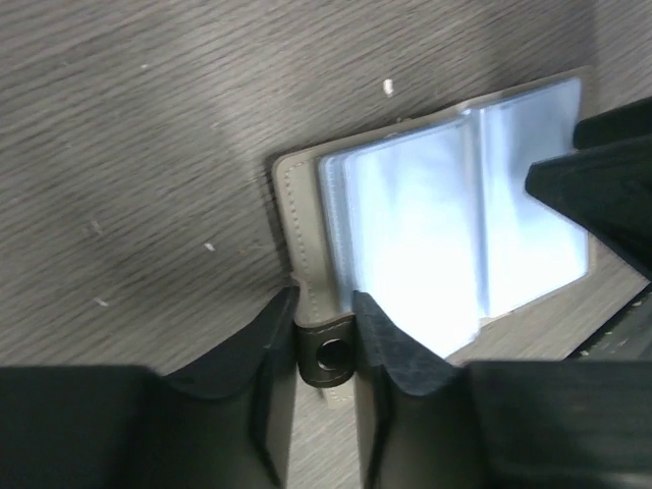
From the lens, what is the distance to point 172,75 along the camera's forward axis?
4.72 inches

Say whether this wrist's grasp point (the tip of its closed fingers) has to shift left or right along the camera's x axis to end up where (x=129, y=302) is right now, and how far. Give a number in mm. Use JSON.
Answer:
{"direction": "left", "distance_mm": 58}

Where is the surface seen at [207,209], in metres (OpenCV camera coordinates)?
(-0.036, -0.011, 0.135)

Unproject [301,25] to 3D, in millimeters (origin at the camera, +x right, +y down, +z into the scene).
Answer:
(-7, -66, 132)

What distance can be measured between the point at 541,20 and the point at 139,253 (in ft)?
0.571

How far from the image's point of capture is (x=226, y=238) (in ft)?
0.460

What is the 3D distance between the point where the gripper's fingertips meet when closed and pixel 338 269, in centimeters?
1.6

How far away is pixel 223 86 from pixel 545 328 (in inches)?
8.17

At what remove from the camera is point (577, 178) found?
6.00 inches

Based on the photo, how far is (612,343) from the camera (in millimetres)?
277

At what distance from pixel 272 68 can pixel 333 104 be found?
0.023 m

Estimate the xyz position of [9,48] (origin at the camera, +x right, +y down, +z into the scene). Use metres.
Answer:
(-0.074, -0.046, 0.103)

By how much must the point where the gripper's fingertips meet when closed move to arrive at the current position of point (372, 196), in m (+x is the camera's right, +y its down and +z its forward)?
(0.017, -0.036, 0.006)

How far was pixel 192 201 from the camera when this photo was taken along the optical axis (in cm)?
13.2

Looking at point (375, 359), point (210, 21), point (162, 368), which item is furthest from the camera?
point (162, 368)

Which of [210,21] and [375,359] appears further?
[210,21]

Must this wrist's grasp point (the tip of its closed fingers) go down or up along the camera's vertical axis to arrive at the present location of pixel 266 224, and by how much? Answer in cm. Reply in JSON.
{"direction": "up", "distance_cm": 2.5}

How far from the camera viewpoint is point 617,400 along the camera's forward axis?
0.032 meters

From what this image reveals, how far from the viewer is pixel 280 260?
15.1 cm

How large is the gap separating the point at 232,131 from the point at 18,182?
5.7 cm

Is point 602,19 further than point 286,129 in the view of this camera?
Yes

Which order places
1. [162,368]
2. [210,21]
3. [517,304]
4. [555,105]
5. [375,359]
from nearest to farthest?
[375,359], [210,21], [162,368], [555,105], [517,304]

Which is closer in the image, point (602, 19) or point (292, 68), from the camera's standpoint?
point (292, 68)

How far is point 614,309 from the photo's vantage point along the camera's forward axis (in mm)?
268

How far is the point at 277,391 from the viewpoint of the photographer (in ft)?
0.322

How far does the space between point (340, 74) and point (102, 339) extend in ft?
0.361

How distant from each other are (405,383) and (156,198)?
0.298ft
